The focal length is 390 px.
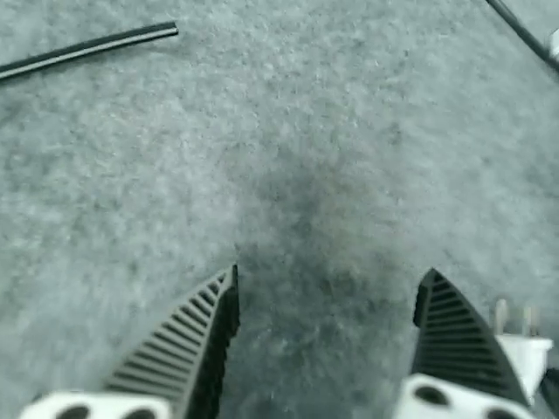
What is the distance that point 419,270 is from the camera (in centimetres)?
16.5

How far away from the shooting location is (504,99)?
19.6 cm

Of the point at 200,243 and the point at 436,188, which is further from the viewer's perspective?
the point at 436,188

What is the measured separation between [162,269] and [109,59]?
0.080 meters

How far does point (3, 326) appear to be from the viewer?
0.123 metres

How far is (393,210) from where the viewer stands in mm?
167

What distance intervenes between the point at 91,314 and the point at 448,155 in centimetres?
15.9

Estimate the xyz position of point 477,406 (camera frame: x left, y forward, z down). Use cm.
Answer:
(-3.5, 6.9, 3.4)

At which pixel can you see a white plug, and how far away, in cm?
[521,342], 16.3 cm

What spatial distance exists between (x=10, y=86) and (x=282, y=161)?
9.9 cm

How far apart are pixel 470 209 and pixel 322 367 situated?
0.096m

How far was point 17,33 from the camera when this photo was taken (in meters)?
0.139

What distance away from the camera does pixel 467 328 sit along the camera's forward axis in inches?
3.76

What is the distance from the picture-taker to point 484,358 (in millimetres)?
85

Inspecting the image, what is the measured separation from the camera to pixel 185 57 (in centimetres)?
15.5

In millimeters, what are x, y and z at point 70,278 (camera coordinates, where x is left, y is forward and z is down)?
(69, 130, 22)

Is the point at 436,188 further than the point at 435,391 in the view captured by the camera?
Yes

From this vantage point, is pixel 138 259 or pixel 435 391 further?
pixel 138 259
